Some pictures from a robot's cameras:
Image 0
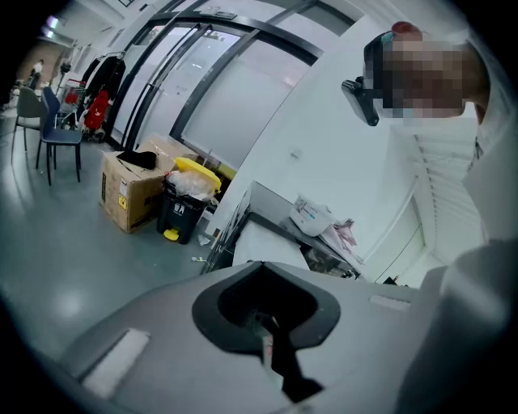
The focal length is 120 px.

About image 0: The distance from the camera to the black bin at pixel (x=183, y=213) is 0.844 m.
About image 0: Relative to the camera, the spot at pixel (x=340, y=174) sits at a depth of 1.122 m.
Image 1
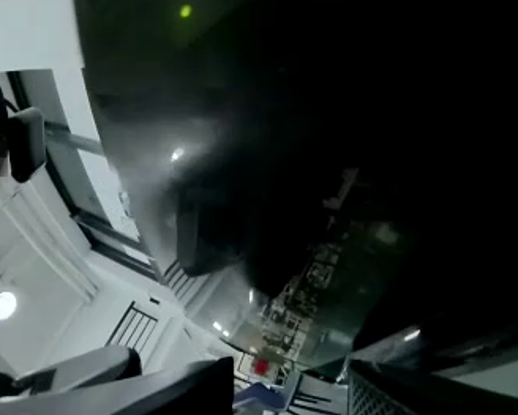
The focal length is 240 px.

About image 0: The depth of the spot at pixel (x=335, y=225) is 0.487 m.
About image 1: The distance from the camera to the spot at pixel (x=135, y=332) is 4.395 m.
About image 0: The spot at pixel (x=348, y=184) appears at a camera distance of 1.158 m.
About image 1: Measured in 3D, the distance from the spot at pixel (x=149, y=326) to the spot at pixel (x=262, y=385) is 3.917 m.
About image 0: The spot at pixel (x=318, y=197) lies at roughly 1.199 m from the camera.
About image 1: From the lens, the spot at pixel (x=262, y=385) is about 1.622 m away.
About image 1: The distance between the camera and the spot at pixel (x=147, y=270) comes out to 4.163 m.
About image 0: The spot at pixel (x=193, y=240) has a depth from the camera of 1.096 m.
